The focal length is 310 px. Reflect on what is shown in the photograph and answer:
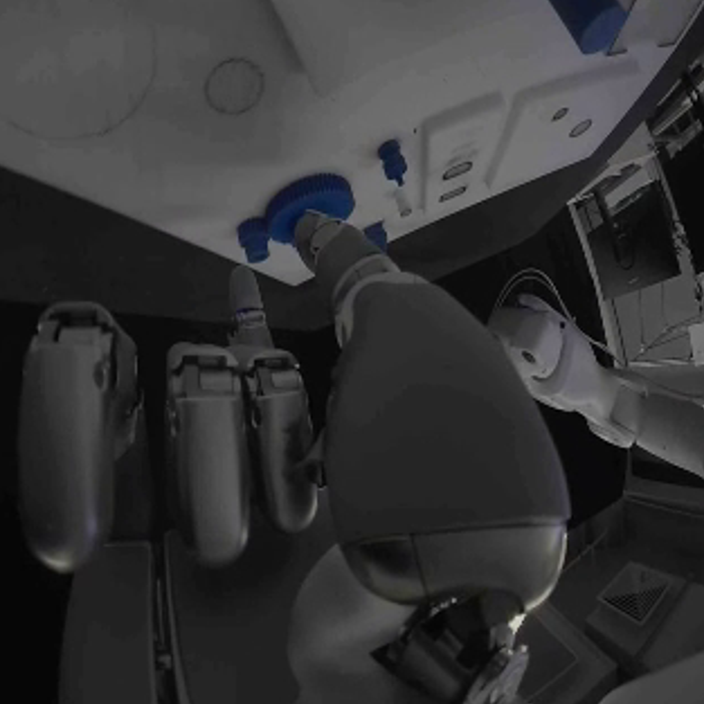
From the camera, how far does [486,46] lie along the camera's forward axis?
0.348 feet

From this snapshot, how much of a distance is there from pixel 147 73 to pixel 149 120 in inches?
0.76

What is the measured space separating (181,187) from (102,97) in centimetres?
6.1

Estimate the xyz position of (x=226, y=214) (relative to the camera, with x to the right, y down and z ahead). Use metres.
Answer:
(-0.075, -0.066, 0.163)

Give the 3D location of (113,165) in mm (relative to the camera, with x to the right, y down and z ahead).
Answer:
(-101, -62, 92)

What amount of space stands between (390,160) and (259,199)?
3.13 inches

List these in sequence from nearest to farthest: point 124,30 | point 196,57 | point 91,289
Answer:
point 124,30 < point 196,57 < point 91,289

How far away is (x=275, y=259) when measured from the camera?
0.841 ft

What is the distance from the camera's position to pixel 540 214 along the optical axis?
1.513 feet

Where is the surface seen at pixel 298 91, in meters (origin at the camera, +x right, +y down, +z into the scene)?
(-0.021, -0.086, 0.104)

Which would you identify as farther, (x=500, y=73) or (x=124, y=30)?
(x=500, y=73)

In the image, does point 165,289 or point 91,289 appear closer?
point 91,289

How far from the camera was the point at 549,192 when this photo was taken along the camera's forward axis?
1.163 feet

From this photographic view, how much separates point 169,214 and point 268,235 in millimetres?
64

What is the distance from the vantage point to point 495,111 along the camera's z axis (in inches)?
5.70

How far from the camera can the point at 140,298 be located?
217 mm

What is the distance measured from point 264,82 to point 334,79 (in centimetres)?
2.8

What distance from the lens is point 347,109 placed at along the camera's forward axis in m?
0.124

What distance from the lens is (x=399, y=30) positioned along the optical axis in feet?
0.255

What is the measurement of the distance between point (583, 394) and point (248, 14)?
53.1 cm

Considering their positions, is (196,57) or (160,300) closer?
(196,57)

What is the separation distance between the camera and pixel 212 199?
14.5 centimetres

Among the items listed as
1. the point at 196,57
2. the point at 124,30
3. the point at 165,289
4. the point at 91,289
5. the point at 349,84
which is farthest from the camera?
the point at 165,289
